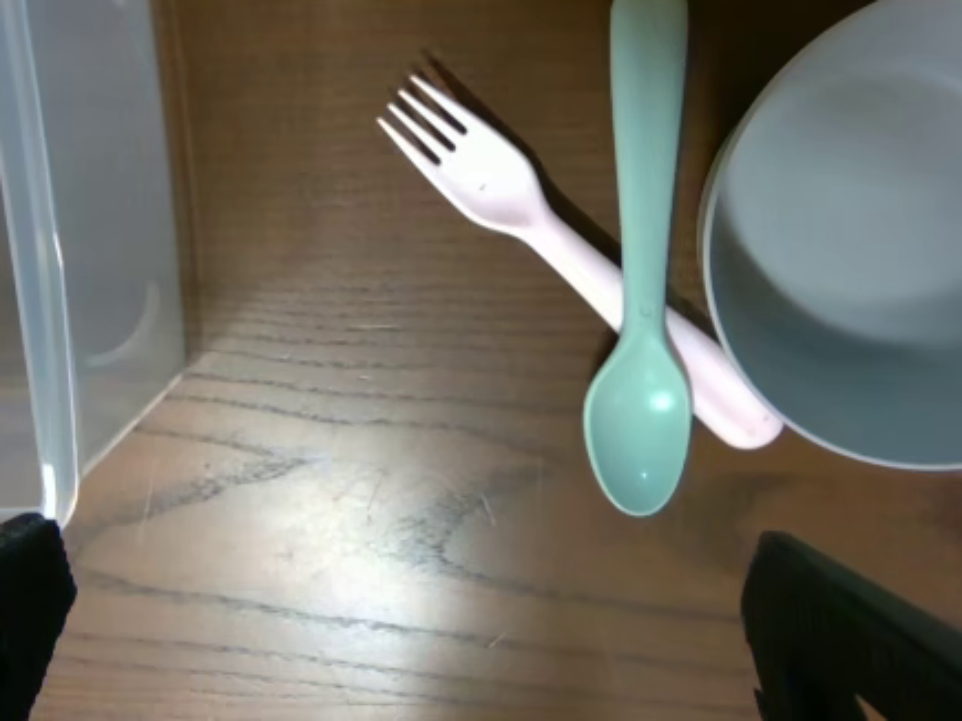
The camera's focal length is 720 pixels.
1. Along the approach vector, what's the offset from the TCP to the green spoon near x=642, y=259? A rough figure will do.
0.14 meters.
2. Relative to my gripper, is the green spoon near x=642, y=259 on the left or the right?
Right.
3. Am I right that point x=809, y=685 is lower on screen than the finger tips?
Yes.
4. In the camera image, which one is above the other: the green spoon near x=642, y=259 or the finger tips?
The green spoon near x=642, y=259.
